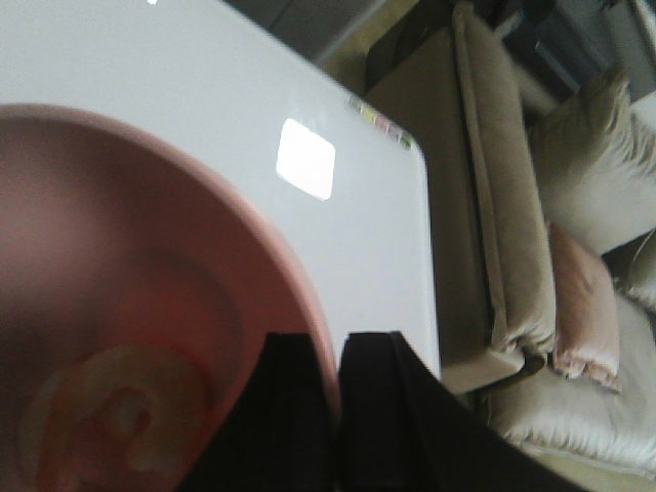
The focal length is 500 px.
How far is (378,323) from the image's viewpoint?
0.615 m

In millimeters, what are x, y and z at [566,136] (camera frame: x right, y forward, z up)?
(700, 1477, 282)

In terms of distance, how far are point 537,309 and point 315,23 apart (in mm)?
755

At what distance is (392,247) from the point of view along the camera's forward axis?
69.5 centimetres

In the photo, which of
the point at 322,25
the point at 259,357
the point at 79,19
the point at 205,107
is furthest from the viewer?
the point at 322,25

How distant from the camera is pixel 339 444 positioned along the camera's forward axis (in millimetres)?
88

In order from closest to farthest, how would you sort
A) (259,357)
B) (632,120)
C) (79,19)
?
(259,357), (79,19), (632,120)

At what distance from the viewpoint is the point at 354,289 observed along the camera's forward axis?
61.2 cm

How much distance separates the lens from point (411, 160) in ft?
2.674

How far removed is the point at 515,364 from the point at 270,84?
80.1 cm

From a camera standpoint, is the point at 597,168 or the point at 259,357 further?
the point at 597,168

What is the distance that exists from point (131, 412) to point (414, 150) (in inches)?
28.89

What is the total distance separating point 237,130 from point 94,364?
45.9 centimetres

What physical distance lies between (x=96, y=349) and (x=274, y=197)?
0.429 metres

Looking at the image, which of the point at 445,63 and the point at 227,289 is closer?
the point at 227,289

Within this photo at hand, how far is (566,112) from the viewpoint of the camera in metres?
1.479

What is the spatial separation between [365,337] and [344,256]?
51.4 centimetres

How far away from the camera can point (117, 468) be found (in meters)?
0.154

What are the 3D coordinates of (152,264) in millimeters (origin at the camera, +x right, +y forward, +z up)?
(-56, 163, -10)

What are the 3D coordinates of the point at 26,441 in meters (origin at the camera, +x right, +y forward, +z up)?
(-0.090, 0.153, -0.062)

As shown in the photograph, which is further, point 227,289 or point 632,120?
point 632,120

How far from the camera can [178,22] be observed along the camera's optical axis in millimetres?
601

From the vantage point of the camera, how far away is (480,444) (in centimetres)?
7.6
